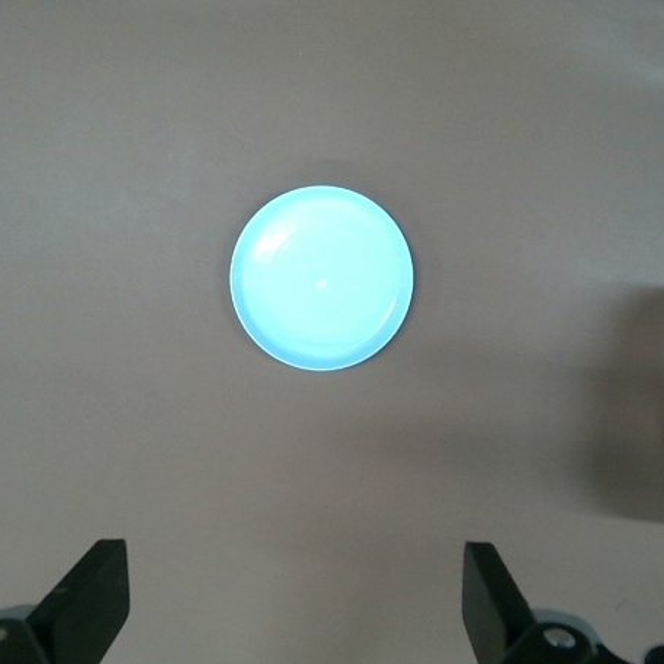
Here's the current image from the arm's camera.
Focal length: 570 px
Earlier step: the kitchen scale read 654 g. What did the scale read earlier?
The scale read 654 g.
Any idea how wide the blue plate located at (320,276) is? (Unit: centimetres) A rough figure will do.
19 cm
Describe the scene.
A round, shiny light blue object like a plate or disc rests on a plain grey-brown surface. Two black gripper fingers show at the bottom corners of the view. A soft shadow falls on the right side.
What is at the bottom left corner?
It is a black gripper finger.
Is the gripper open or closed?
Open
